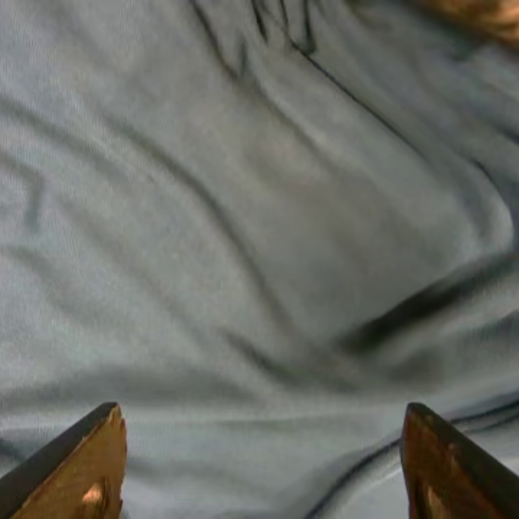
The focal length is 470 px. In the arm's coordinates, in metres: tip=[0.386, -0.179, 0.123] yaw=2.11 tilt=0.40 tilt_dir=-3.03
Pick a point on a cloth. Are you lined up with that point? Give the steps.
Cloth: at (255, 218)
Spot straight below the gripper: (217, 304)
Offset right in the image ≈ 0.018 m
Offset up in the image ≈ 0.042 m
Image right, in the arm's axes = (cos(yaw), sin(yaw)) = (cos(2.11), sin(2.11)) = (-0.513, 0.858)
Image up, in the arm's axes = (-sin(yaw), cos(yaw)) = (-0.858, -0.513)
Move = offset right × image right + offset up × image up = 0.018 × (-0.513, 0.858) + 0.042 × (-0.858, -0.513) = (-0.045, -0.006) m
Target = tip + move = (0.386, -0.179) + (-0.045, -0.006) = (0.341, -0.185) m
Distance to move = √((-0.045)² + (-0.006)²) = 0.045 m
Lined up (within 0.02 m)? 0.045 ≥ 0.02, so no
